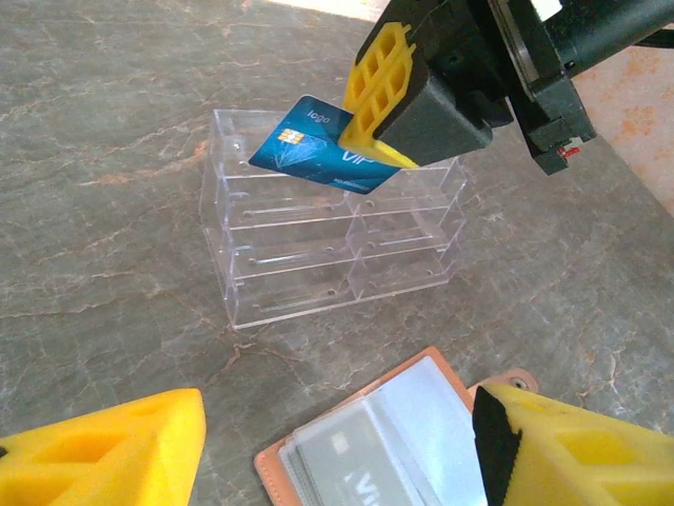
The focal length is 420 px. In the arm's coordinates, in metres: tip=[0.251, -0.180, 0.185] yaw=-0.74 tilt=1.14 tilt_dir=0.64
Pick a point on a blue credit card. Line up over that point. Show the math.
Blue credit card: at (300, 148)
Going straight down, the gripper lands at: (220, 498)
Gap right in the image ≈ -0.001 m
Gap up in the image ≈ 0.140 m
Image right, in the arm's axes = (cos(yaw), sin(yaw)) = (cos(-0.74), sin(-0.74)) = (0.738, -0.674)
Image up, in the arm's axes = (-sin(yaw), cos(yaw)) = (0.674, 0.738)
Move = gap right × image right + gap up × image up = -0.001 × (0.738, -0.674) + 0.140 × (0.674, 0.738) = (0.094, 0.104) m
Target = tip + move = (0.251, -0.180) + (0.094, 0.104) = (0.345, -0.076) m
Length of the move = √(0.094² + 0.104²) = 0.140 m
Lined up already (within 0.02 m)? 0.140 ≥ 0.02, so no
